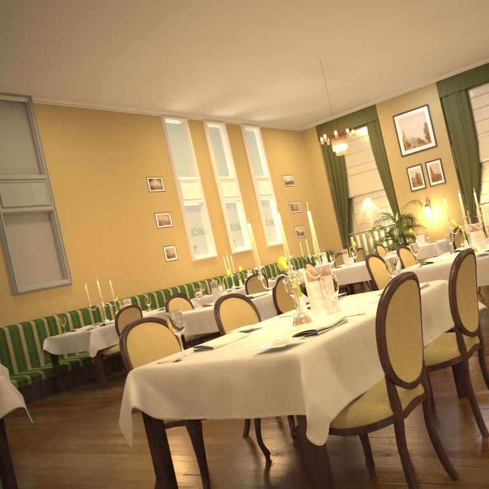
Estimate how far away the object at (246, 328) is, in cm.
321.0
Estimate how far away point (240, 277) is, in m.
10.312
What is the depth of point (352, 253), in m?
9.056
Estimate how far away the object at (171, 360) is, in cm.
268.1
